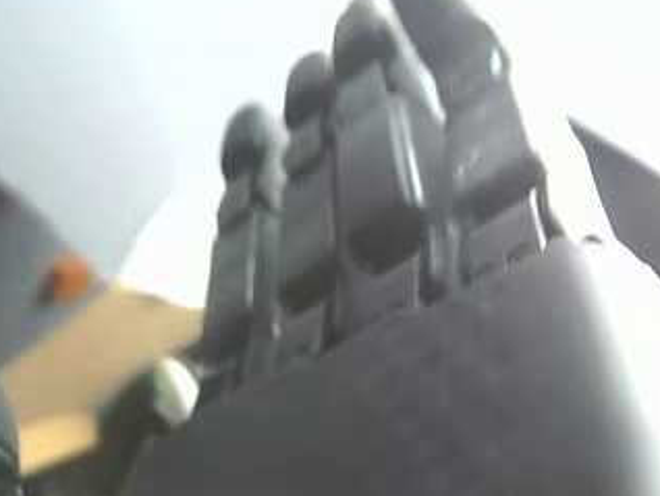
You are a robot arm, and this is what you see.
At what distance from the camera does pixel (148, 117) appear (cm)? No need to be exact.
25 centimeters.
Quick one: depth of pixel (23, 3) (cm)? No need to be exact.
26 centimeters.
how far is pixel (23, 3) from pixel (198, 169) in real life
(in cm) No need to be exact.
11 centimeters.
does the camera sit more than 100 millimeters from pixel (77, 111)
Yes.
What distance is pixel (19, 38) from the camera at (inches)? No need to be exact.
10 inches.
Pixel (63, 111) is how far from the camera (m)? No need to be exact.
0.26 meters.
